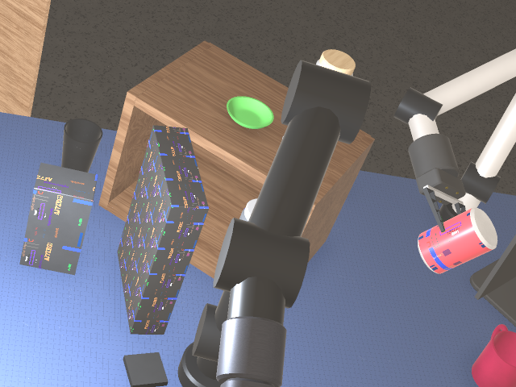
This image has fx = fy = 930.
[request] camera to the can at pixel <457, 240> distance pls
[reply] Roughly 4.8 feet from the viewpoint.
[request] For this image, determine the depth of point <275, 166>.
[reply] Somewhere near 3.4 feet.
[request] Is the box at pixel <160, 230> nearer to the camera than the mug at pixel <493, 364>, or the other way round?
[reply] I'd say the box.
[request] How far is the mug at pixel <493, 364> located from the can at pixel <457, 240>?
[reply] Somewhere around 0.8 feet.
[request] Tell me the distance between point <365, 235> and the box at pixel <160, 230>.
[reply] About 1.9 feet.
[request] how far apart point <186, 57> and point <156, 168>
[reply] Close to 1.0 feet.
